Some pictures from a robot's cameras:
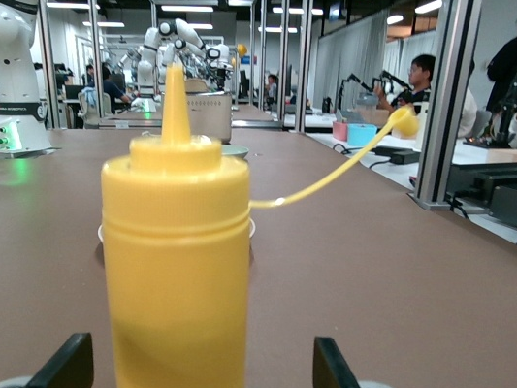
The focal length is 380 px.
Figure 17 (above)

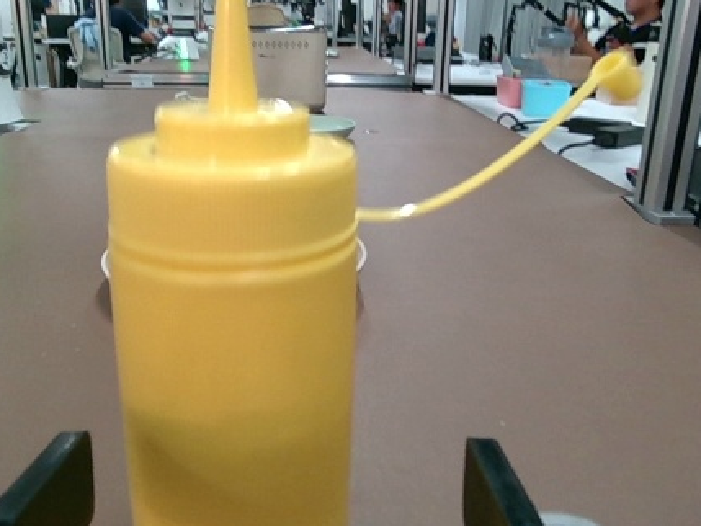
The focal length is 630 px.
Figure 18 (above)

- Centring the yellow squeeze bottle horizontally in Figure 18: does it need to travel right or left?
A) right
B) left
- A
